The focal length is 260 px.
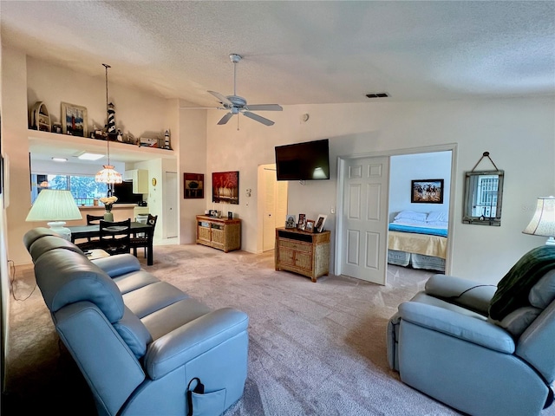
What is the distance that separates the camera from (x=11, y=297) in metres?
3.17

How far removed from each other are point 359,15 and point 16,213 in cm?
603

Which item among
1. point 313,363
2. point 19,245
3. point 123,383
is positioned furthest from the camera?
point 19,245

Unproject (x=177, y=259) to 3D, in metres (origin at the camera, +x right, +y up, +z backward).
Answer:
(-2.03, -1.05, -5.18)

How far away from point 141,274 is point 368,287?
305 centimetres

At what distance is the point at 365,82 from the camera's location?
286 cm

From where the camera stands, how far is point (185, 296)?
7.33 ft

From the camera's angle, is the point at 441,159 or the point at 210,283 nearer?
the point at 210,283

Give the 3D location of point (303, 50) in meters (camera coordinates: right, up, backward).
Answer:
(0.24, 1.40, -2.27)

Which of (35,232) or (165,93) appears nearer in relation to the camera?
(35,232)

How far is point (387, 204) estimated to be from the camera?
3846 mm

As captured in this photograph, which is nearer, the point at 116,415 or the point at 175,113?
the point at 116,415

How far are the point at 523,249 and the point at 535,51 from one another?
209 cm

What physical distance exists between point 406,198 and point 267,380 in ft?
20.5

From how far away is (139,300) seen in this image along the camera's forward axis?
2.11 meters

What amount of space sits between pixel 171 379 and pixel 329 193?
3.59 m

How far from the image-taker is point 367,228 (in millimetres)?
4102

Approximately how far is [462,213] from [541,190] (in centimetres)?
73

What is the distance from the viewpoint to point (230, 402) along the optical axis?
5.25ft

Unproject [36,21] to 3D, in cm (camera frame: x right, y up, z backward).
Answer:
(-288, 223, -305)

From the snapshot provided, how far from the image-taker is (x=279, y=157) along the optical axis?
184 inches

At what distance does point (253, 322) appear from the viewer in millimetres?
2695

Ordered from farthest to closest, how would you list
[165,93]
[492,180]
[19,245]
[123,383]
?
1. [165,93]
2. [19,245]
3. [492,180]
4. [123,383]
